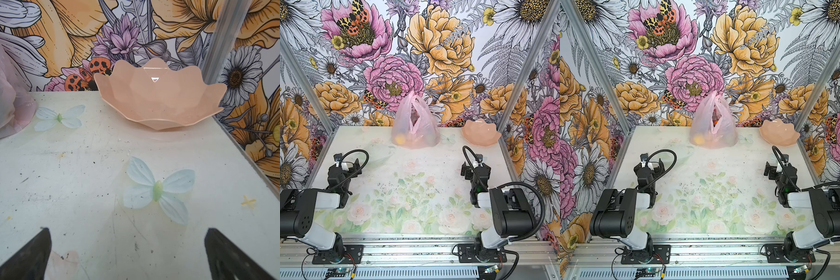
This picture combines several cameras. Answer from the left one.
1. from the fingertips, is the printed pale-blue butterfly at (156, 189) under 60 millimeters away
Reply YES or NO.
NO
